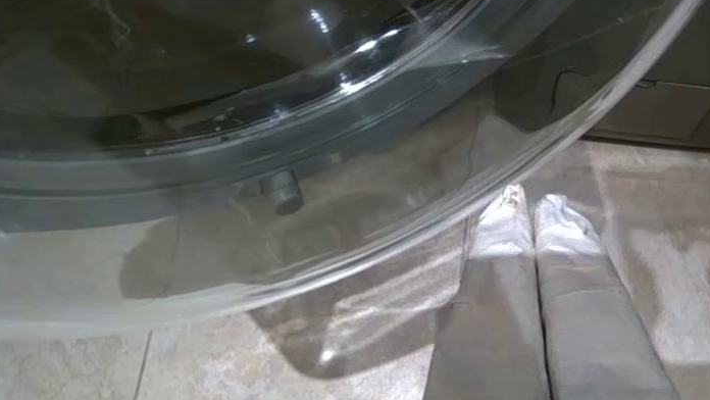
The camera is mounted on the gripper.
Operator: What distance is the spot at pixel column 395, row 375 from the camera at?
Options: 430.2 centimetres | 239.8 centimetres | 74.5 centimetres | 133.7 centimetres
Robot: 74.5 centimetres
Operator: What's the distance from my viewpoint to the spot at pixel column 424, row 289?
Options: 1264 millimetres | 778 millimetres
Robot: 778 millimetres
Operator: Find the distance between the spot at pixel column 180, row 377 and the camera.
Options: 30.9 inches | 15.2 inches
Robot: 30.9 inches
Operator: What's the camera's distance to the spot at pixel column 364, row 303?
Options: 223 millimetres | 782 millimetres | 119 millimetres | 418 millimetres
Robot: 782 millimetres
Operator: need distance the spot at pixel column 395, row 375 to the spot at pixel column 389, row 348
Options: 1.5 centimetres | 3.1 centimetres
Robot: 3.1 centimetres
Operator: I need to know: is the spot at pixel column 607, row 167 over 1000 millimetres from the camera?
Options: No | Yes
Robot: No
